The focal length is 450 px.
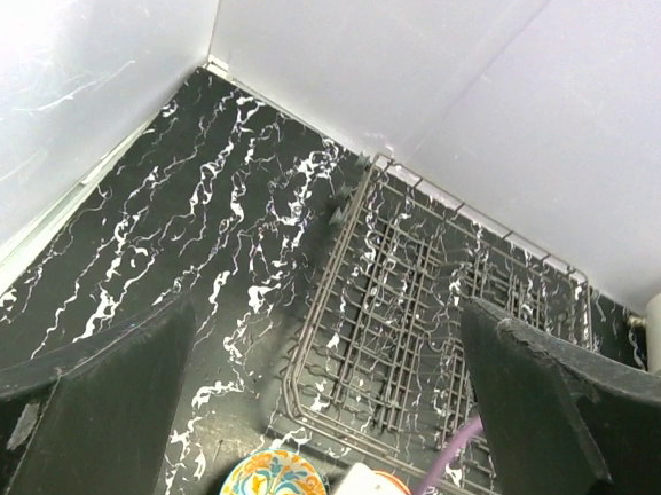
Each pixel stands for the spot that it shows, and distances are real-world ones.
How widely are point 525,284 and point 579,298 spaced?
139mm

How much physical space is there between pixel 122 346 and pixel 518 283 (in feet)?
2.767

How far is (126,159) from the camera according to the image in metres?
0.636

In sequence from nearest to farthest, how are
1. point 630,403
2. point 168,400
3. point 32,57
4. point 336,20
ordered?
point 630,403
point 168,400
point 32,57
point 336,20

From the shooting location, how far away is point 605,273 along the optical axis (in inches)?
34.68

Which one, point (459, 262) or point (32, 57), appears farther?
point (459, 262)

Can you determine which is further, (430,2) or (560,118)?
(560,118)

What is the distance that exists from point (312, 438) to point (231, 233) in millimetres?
299

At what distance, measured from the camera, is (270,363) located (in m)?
0.582

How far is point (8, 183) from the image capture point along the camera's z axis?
47.9 cm

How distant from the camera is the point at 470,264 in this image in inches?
32.03

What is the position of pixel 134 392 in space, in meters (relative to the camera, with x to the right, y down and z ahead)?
(-0.046, 0.034, 0.104)

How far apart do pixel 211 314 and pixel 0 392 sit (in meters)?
0.526

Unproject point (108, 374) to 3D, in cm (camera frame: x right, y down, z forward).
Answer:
(-4.6, 2.6, 9.2)

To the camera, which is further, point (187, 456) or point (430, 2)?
point (430, 2)

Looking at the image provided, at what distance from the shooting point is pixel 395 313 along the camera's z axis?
27.42 inches

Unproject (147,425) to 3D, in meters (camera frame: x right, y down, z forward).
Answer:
(-0.046, 0.045, 0.111)

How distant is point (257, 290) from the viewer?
24.50 inches

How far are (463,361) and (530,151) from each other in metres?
0.362

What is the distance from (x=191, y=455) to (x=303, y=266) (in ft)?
0.955

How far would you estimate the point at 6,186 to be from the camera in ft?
1.567

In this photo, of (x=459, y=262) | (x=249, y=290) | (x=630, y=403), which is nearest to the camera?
(x=630, y=403)

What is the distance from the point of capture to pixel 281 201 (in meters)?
0.710
